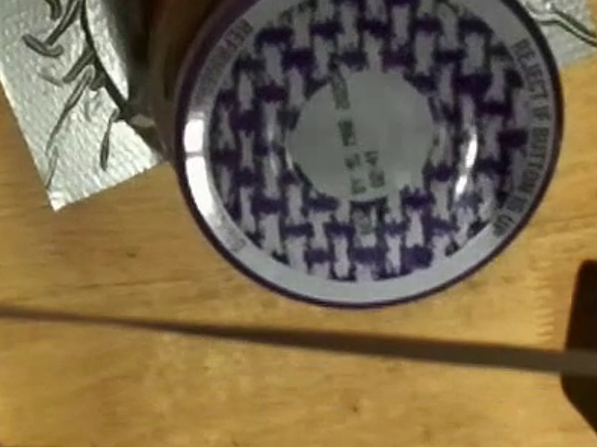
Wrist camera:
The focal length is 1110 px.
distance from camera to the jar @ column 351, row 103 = 8 in.
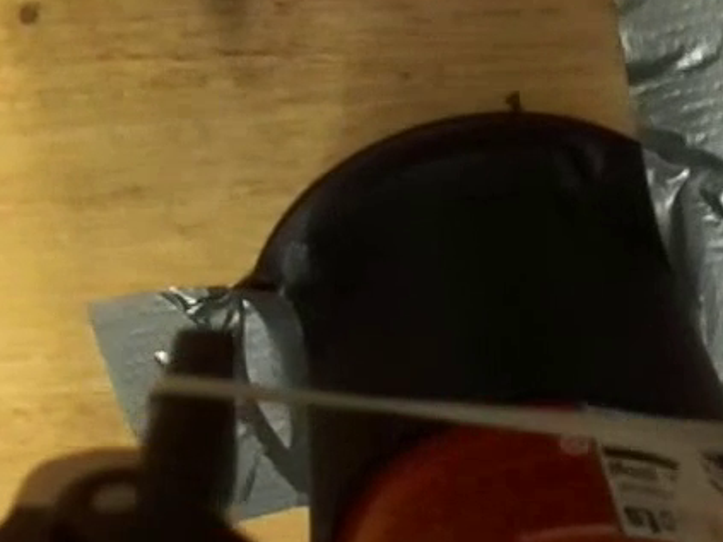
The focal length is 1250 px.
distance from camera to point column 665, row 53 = 9 in.
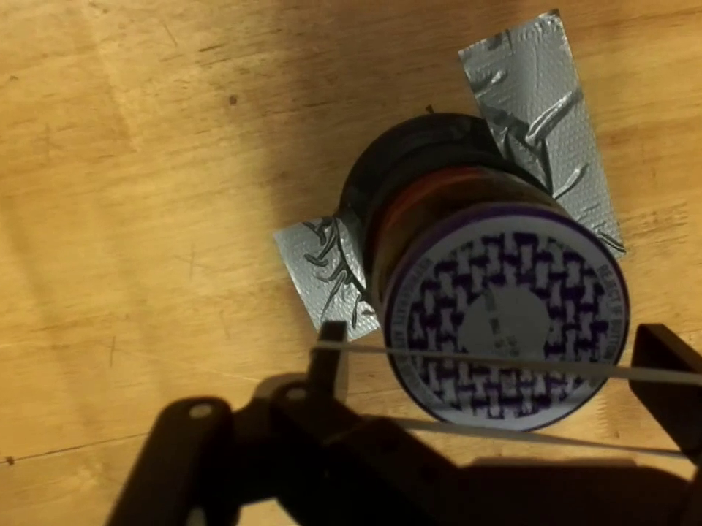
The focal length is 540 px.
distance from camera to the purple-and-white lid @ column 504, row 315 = 6 in.
